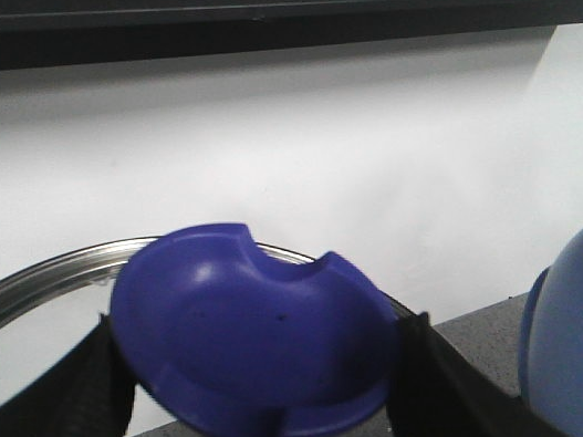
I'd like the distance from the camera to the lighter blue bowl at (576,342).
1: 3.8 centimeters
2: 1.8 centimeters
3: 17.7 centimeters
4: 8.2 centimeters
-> 3
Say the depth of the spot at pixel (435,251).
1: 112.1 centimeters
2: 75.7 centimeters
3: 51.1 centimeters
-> 3
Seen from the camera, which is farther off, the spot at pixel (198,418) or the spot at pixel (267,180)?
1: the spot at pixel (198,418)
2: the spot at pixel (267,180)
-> 2
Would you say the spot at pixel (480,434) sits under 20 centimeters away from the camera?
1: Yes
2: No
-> 1
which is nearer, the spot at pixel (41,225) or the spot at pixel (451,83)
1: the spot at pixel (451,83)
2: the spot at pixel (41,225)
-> 2
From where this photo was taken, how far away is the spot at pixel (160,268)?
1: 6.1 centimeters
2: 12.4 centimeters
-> 2
